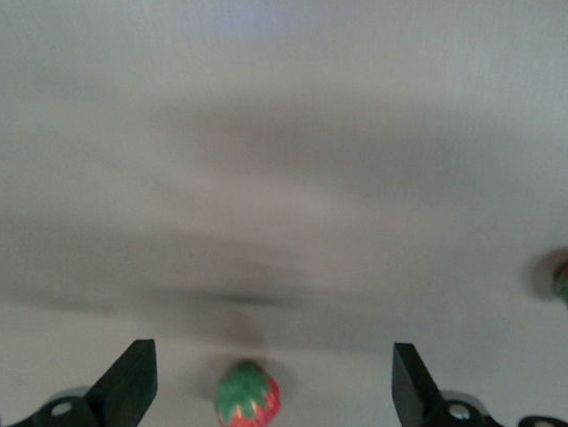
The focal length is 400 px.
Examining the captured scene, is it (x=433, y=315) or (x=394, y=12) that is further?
(x=433, y=315)

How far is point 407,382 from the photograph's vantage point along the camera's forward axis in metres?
0.125

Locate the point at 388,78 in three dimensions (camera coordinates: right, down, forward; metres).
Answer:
(0.043, -0.055, 0.161)

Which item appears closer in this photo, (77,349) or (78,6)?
(78,6)

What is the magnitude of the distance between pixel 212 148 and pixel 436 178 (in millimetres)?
100

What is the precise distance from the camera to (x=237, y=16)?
15.0 centimetres

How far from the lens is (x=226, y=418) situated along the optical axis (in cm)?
19.2

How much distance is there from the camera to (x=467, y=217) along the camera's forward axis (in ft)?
0.616

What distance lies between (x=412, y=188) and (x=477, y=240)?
4.6 centimetres

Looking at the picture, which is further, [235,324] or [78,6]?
[235,324]

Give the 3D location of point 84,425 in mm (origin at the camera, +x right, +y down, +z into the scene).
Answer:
(-49, 52, 102)

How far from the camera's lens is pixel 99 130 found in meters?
0.163

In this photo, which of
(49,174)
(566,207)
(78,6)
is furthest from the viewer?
(566,207)

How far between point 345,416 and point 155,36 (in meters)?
0.216

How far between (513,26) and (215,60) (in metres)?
0.121

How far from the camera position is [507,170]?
0.590 ft

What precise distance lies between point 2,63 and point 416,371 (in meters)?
0.182

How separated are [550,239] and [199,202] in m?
0.173

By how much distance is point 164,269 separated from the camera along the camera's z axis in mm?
189

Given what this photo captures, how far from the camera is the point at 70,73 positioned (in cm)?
15.5

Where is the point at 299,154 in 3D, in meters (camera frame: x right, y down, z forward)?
(0.007, -0.025, 0.171)

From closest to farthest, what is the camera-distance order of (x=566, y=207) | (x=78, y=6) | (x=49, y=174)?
(x=78, y=6)
(x=49, y=174)
(x=566, y=207)

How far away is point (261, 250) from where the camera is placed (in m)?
0.188
